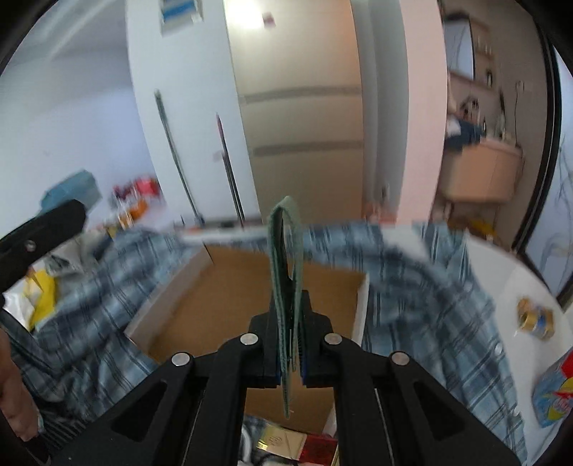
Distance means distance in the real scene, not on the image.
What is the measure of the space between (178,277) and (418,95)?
45.91 inches

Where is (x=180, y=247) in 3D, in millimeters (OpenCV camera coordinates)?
(-197, 16, 380)

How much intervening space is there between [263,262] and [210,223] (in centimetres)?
163.5

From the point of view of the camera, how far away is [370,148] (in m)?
1.352

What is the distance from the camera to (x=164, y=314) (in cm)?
24.9

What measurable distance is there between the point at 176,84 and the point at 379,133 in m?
1.425

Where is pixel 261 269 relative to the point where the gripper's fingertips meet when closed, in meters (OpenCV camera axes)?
(-0.034, 0.005, 0.172)

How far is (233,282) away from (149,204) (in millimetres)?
2749

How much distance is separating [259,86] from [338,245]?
0.769m

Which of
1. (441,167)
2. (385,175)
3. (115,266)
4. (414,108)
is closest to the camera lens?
(115,266)

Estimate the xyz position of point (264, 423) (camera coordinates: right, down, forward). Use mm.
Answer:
(-20, 175, 154)

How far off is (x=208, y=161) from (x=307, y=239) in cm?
137.1

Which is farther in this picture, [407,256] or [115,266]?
[115,266]

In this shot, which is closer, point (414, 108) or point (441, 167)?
point (414, 108)

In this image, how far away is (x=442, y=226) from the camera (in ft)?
1.059

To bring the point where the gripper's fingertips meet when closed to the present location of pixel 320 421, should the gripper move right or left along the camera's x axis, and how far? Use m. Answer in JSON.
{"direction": "right", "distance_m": 0.031}

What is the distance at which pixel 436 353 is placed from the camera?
16.9 centimetres

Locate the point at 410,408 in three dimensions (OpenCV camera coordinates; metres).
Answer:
(0.034, 0.046, 0.039)

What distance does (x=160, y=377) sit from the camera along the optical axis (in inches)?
1.96

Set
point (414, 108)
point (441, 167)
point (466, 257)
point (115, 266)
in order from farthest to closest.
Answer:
point (441, 167), point (414, 108), point (115, 266), point (466, 257)

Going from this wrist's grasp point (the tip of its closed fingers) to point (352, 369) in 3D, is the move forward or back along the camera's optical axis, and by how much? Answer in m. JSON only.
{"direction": "back", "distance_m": 0.072}

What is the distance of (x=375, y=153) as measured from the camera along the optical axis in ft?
4.495

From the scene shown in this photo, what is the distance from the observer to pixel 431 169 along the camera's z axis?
96.1 centimetres

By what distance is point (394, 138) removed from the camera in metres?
1.040

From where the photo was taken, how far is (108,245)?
0.420 meters

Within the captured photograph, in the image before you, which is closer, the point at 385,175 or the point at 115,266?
the point at 115,266

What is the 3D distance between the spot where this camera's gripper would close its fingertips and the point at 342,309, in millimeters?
146
